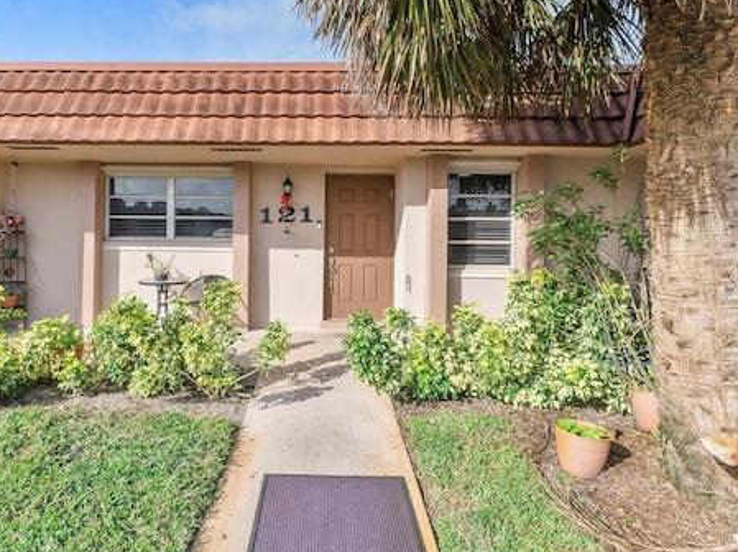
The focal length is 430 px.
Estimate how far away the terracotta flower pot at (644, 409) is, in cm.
371.3
